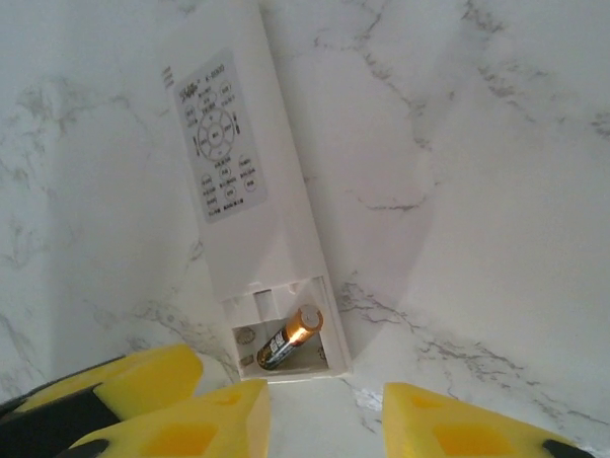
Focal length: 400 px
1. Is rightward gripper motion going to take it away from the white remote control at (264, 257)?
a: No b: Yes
b: Yes
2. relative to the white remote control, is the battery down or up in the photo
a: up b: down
b: down
